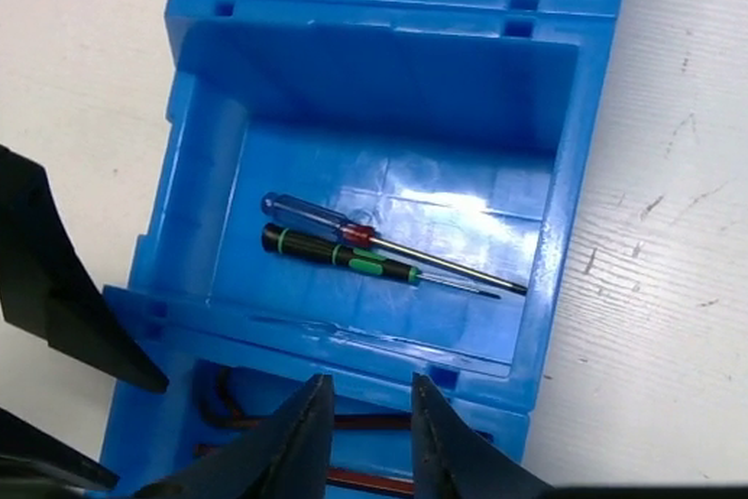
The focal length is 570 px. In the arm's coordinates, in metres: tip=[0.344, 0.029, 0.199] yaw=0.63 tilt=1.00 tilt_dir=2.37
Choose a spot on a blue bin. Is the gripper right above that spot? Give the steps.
Blue bin: pixel (426, 107)
Going straight down, the gripper lands at: (466, 383)
Offset right in the image ≈ -0.016 m
Offset up in the image ≈ 0.148 m
Image right, in the arm's axes = (cos(yaw), sin(yaw)) = (cos(0.63), sin(0.63)) = (0.808, 0.589)
Image up, in the arm's axes = (-sin(yaw), cos(yaw)) = (-0.589, 0.808)
Move = offset right × image right + offset up × image up = -0.016 × (0.808, 0.589) + 0.148 × (-0.589, 0.808) = (-0.100, 0.110) m
Goal = tip + move = (0.344, 0.029) + (-0.100, 0.110) = (0.244, 0.139) m
Distance to move = √((-0.100)² + 0.110²) = 0.149 m
Lined up (within 0.02 m)? 0.149 ≥ 0.02, so no
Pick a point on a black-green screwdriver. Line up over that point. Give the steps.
Black-green screwdriver: pixel (281, 240)
Going straight down, the gripper lands at: (466, 383)
Offset right in the image ≈ -0.110 m
Offset up in the image ≈ 0.085 m
Image right, in the arm's axes = (cos(yaw), sin(yaw)) = (cos(0.63), sin(0.63)) = (0.808, 0.589)
Image up, in the arm's axes = (-sin(yaw), cos(yaw)) = (-0.589, 0.808)
Move = offset right × image right + offset up × image up = -0.110 × (0.808, 0.589) + 0.085 × (-0.589, 0.808) = (-0.139, 0.004) m
Goal = tip + move = (0.344, 0.029) + (-0.139, 0.004) = (0.205, 0.033) m
Distance to move = √((-0.139)² + 0.004²) = 0.139 m
Lined up already (within 0.02 m)? 0.139 ≥ 0.02, so no
